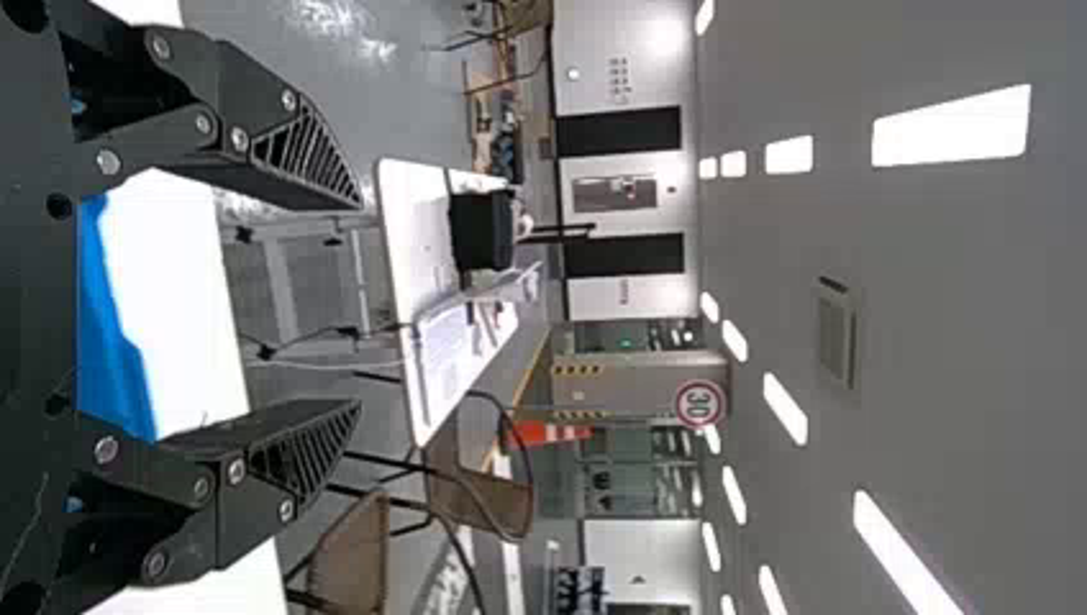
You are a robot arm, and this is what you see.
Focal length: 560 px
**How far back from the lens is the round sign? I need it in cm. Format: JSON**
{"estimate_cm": 516}

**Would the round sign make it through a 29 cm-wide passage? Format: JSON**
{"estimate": false}

